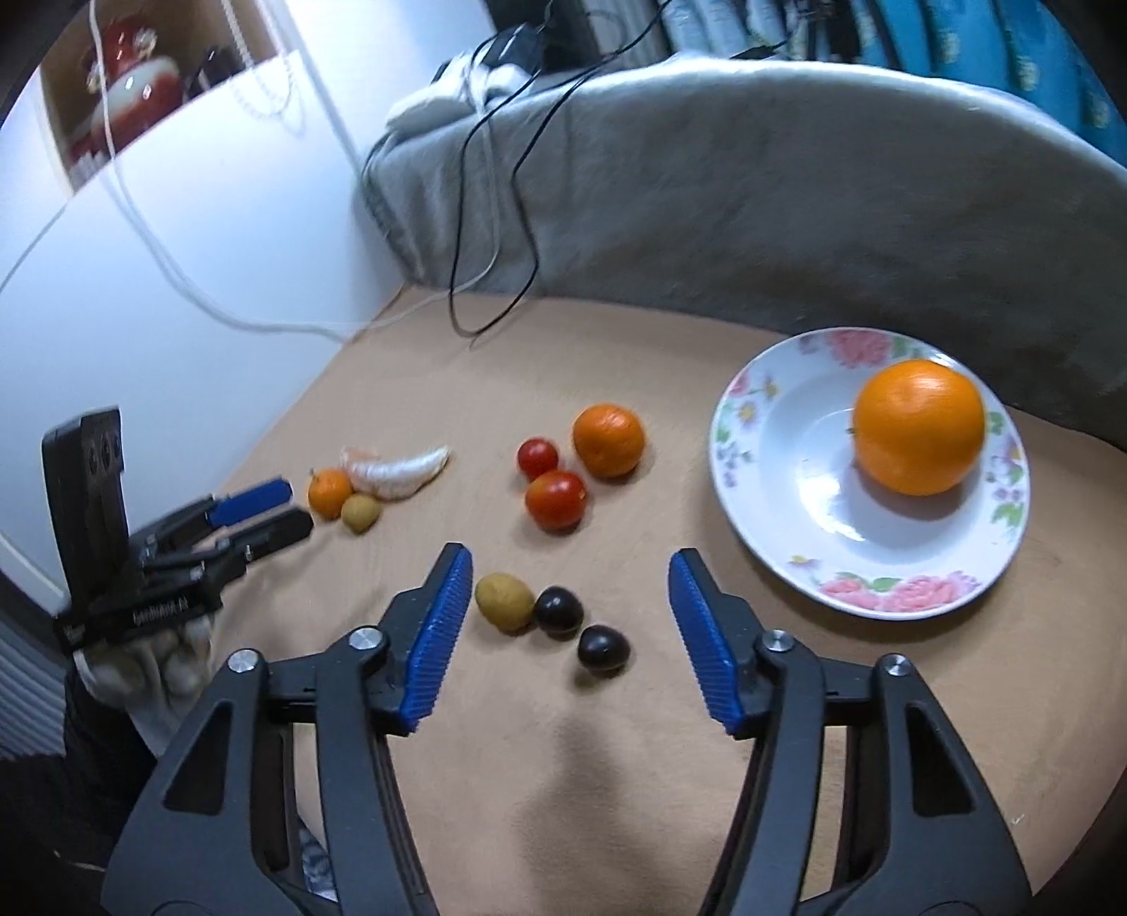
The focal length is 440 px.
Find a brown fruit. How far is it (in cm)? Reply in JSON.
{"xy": [503, 602], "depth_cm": 19.1}
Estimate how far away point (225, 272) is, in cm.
32.8
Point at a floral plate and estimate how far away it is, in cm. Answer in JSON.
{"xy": [796, 493], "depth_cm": 19.9}
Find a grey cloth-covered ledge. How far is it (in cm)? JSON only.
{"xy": [739, 183], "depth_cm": 21.5}
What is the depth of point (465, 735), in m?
0.168
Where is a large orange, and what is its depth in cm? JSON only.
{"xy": [918, 426], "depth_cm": 14.2}
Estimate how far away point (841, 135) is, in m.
0.151
